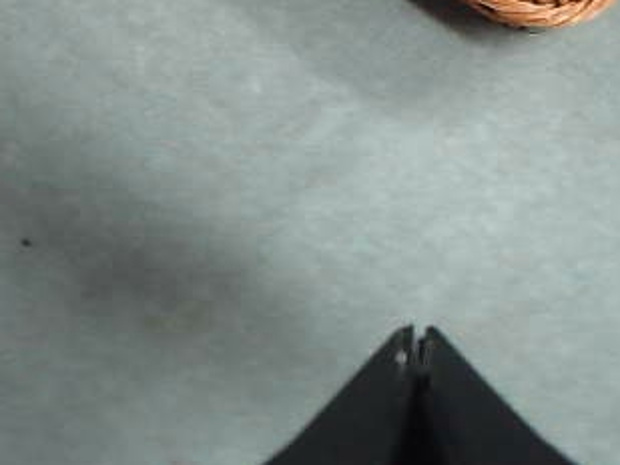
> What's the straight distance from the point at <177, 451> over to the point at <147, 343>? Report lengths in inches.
1.7
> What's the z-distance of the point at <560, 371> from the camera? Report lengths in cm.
36.4
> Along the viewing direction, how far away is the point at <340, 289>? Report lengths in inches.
15.0
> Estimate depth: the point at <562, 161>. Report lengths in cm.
39.9
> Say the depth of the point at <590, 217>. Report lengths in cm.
38.8
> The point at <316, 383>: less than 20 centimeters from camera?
No
